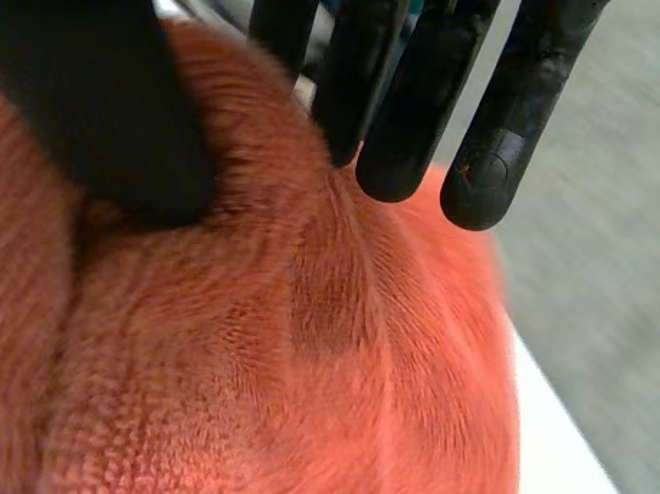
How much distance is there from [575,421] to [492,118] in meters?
0.575

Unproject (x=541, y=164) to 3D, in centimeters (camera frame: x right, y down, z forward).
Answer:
(25.0, -9.9, 67.9)

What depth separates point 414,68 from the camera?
125 mm

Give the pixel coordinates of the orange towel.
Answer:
(279,422)

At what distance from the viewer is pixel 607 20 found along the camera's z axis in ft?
2.171

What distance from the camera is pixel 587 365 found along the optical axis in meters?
0.613

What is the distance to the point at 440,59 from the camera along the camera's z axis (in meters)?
0.125

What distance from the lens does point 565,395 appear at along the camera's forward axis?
2.033 feet

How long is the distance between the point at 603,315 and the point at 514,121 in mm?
560

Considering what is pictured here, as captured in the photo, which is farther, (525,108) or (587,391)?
(587,391)

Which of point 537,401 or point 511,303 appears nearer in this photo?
point 537,401

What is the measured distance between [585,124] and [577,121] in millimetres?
10

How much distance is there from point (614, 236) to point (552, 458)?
262 millimetres

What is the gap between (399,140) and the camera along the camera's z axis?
124mm

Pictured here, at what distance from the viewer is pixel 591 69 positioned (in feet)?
2.178

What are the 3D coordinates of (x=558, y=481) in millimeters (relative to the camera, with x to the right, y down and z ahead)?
(176, 181, 454)

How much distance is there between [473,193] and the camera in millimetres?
119

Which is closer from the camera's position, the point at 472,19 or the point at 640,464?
the point at 472,19
